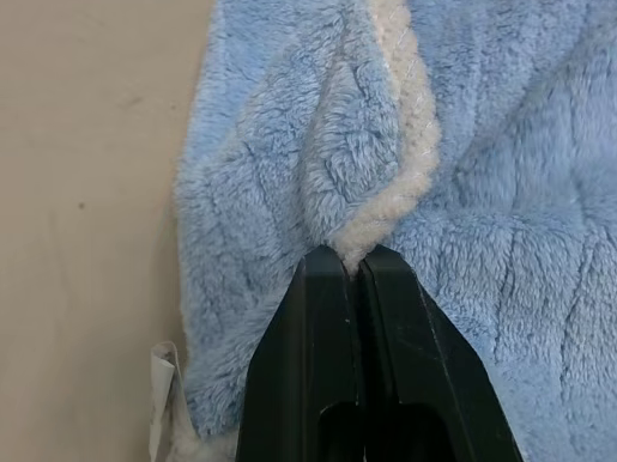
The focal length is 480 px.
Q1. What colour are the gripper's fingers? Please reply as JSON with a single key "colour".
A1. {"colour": "black"}

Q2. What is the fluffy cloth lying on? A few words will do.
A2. A plain beige surface

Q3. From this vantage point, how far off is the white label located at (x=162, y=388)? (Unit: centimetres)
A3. The camera depth at the white label located at (x=162, y=388) is 10.1 centimetres.

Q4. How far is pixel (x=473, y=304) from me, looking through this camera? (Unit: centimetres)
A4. The camera depth at pixel (x=473, y=304) is 9.4 centimetres.

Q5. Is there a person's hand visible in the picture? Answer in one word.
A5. No

